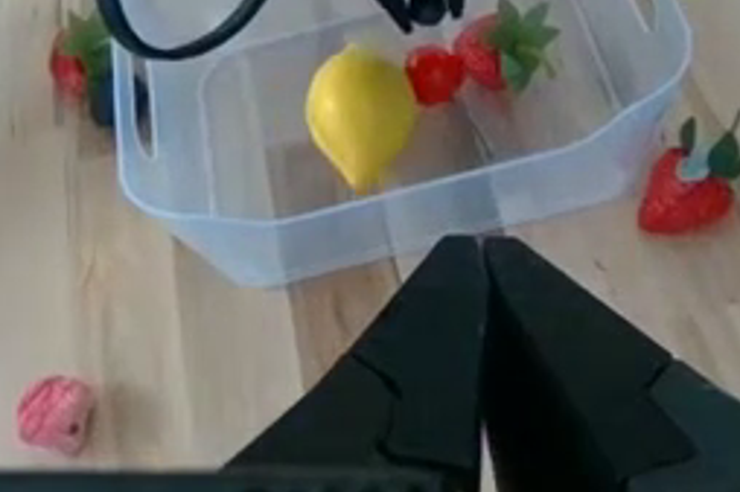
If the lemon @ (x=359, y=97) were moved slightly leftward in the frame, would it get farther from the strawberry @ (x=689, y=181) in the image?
Yes.
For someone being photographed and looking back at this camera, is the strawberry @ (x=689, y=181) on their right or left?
Left.
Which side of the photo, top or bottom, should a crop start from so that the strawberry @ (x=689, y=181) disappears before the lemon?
Bottom.
